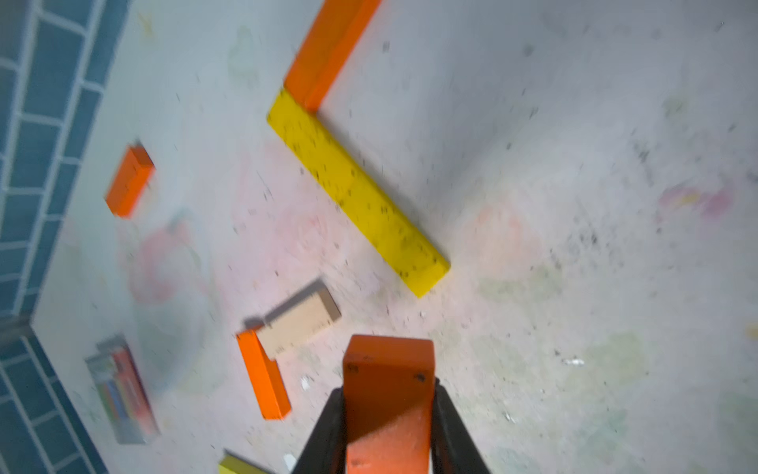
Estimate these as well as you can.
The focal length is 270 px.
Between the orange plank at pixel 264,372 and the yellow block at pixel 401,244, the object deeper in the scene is the orange plank.
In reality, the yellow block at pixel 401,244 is 3.1 cm wide.
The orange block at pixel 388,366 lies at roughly 7.8 cm from the camera.
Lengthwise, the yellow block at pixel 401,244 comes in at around 17.7 cm.
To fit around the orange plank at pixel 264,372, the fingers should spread 3.2 cm.
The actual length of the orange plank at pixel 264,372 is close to 9.0 cm.
